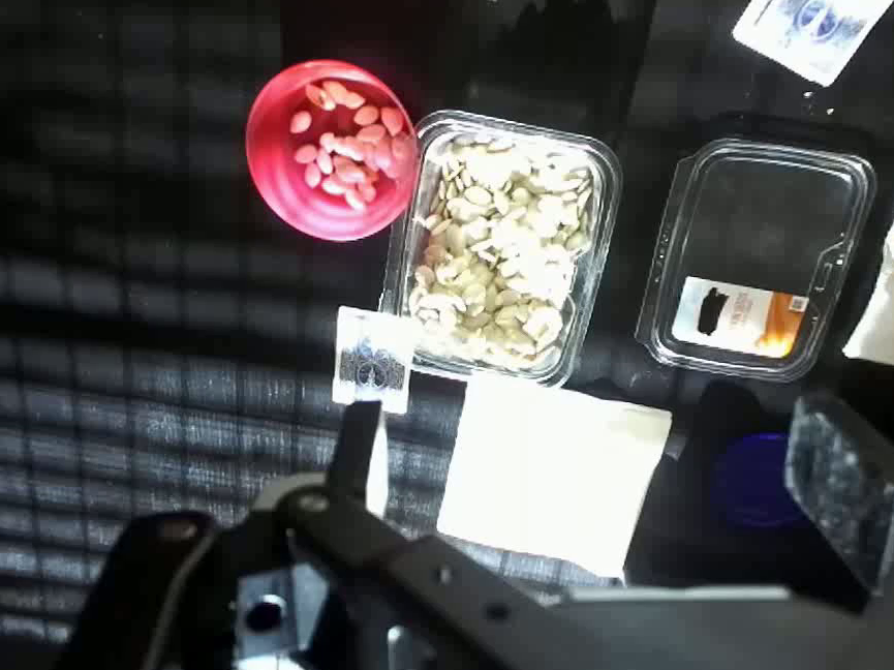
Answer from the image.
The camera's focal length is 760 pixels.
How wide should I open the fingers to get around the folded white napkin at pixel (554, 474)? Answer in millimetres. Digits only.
168
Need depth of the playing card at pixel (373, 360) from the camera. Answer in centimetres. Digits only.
63.6
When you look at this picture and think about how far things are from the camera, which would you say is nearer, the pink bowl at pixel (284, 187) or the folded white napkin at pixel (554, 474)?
pink bowl
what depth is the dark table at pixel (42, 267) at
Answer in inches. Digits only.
25.3
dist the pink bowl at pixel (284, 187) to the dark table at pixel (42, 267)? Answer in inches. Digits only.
9.5
